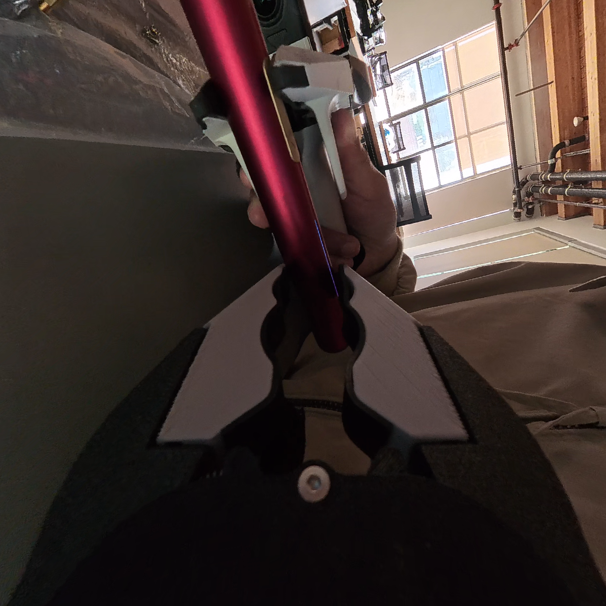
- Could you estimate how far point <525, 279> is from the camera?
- 23.5 cm
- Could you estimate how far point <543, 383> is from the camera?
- 16.8 cm
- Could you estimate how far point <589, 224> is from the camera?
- 386.9 cm
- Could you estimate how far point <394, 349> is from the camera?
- 8.4 cm
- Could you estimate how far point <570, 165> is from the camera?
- 396.5 cm
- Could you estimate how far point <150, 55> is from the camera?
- 16.4 cm
